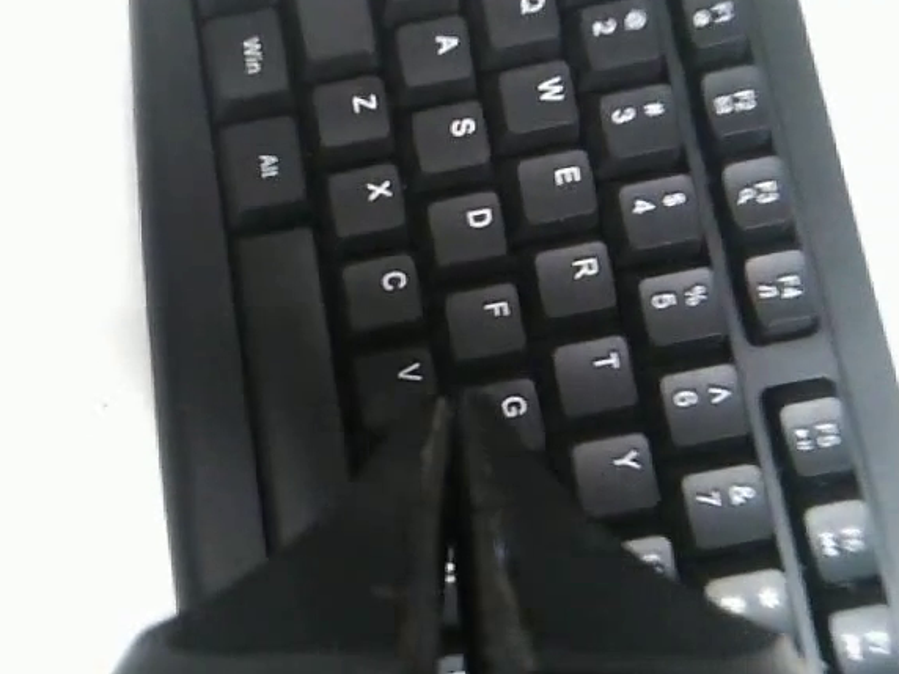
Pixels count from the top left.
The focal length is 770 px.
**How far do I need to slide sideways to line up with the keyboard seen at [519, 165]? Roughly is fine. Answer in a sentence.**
That's 14mm to the right.

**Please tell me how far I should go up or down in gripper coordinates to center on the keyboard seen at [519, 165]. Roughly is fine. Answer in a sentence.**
You'd move 40mm up.

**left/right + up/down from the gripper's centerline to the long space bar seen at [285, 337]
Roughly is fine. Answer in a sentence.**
You'd go 33mm to the left and 8mm up.

